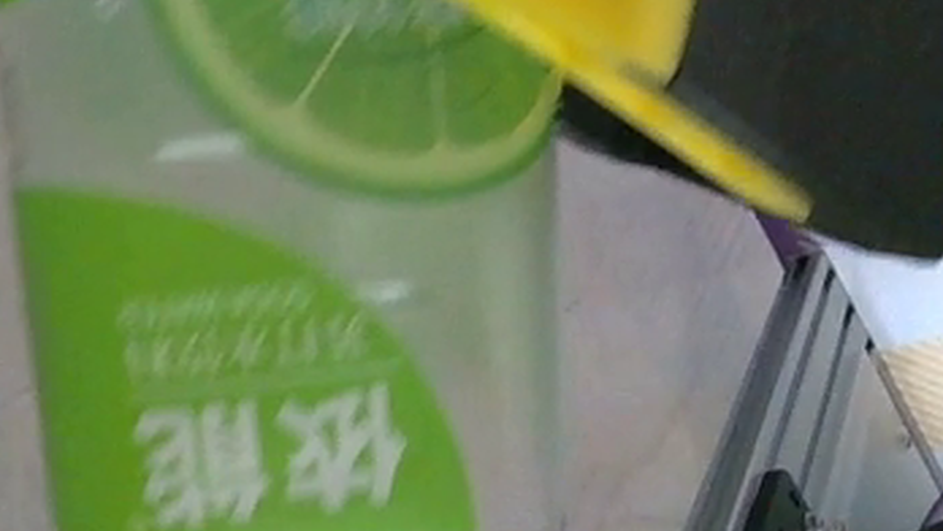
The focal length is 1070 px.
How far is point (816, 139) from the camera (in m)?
0.087
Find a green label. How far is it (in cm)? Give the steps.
Location: (239, 421)
Edges: (40, 391), (404, 348)
Apparent span = √((404 - 40)² + (391 - 348)²) = 367 px
Real span ≈ 3.7 cm
Distance from the camera = focal length × real span / apparent span = 1070 × 3.7 / 367 = 10.8 cm
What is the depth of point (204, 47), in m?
0.098
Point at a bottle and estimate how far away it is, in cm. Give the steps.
Location: (285, 163)
Edges: (19, 246), (555, 183)
Apparent span = √((555 - 19)² + (246 - 183)²) = 540 px
Real span ≈ 5.4 cm
Distance from the camera = focal length × real span / apparent span = 1070 × 5.4 / 540 = 10.7 cm
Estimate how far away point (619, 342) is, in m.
0.491
